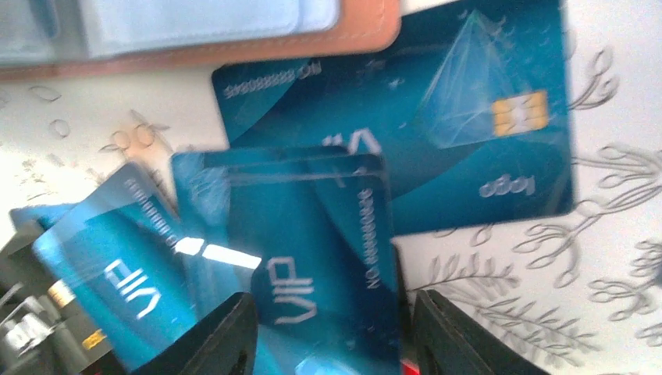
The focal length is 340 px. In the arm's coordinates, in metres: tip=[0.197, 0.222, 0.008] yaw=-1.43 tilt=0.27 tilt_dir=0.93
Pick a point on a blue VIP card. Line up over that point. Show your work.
Blue VIP card: at (446, 103)
Where the gripper would land: (339, 309)
Gap right in the picture ≈ 0.026 m
Gap up in the picture ≈ 0.056 m
Picture right, in the arm's axes = (cos(yaw), sin(yaw)) = (cos(-1.43), sin(-1.43)) = (0.140, -0.990)
Picture up, in the arm's axes = (-sin(yaw), cos(yaw)) = (0.990, 0.140)
Move = gap right × picture right + gap up × picture up = 0.026 × (0.140, -0.990) + 0.056 × (0.990, 0.140) = (0.059, -0.018) m
Goal = tip + move = (0.197, 0.222) + (0.059, -0.018) = (0.256, 0.204) m
Length of the move = √(0.059² + (-0.018)²) = 0.062 m
Lined up to begin with (within 0.02 m)? 0.062 ≥ 0.02, so no
